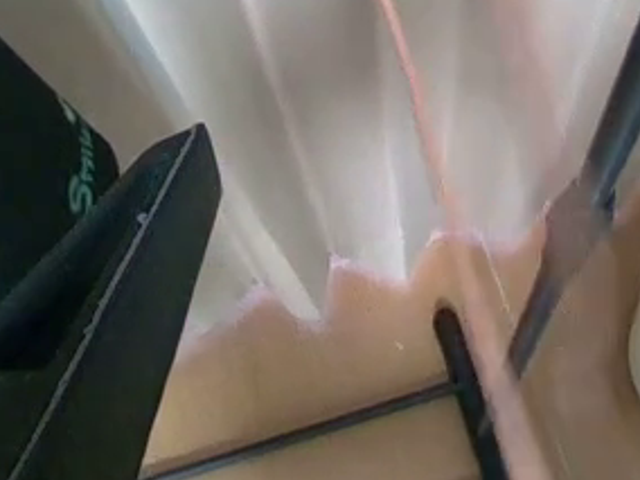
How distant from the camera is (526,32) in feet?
2.23

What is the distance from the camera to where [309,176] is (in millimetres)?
911

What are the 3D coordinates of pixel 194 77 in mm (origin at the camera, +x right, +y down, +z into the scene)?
(-105, -140, 646)

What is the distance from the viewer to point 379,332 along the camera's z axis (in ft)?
4.11

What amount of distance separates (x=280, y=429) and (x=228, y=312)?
0.693ft

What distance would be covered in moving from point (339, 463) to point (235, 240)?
40.1 centimetres

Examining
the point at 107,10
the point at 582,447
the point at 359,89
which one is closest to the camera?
the point at 107,10

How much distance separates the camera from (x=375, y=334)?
1.25m

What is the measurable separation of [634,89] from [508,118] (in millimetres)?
590

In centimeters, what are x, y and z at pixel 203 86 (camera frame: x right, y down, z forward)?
(-10.0, -13.6, 66.4)

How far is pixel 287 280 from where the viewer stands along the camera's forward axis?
1.09 m

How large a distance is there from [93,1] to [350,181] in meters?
0.43

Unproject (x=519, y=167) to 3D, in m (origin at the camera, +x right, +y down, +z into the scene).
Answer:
(0.263, -0.096, 0.953)

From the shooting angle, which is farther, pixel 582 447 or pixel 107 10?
pixel 582 447

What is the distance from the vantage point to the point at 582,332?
1192 millimetres

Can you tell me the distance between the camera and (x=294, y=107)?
2.478 feet

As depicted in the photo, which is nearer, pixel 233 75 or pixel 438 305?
pixel 233 75

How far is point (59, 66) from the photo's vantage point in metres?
0.62

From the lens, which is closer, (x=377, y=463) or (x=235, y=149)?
(x=235, y=149)

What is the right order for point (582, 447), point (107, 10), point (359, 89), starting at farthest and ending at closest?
point (582, 447) > point (359, 89) > point (107, 10)

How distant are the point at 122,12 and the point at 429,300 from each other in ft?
2.71

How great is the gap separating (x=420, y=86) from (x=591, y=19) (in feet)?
0.61

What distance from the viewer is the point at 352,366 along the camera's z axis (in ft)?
4.05
